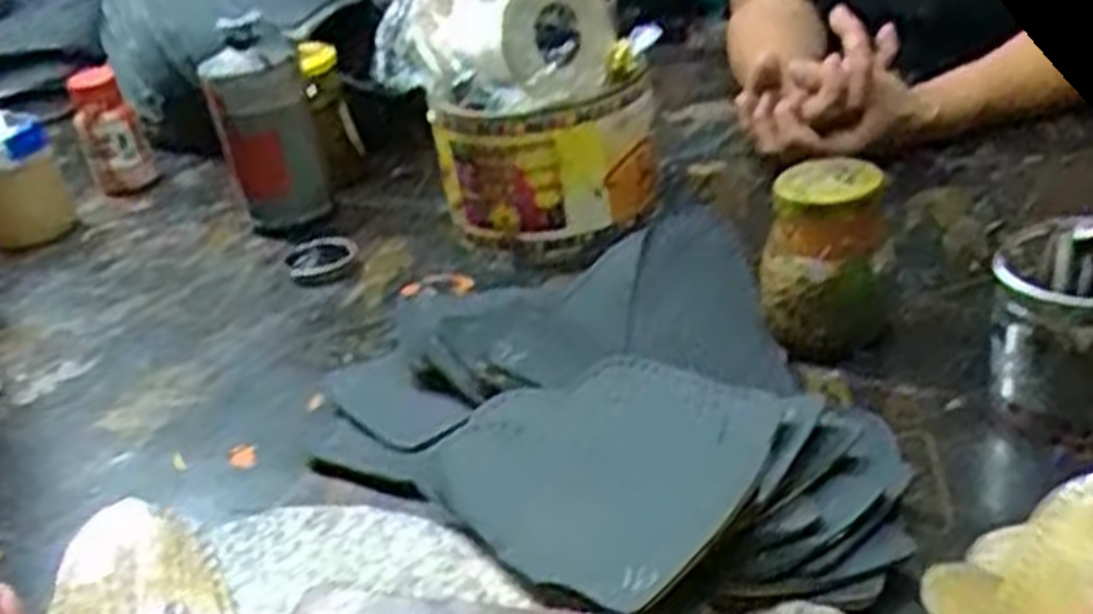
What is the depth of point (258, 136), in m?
0.842
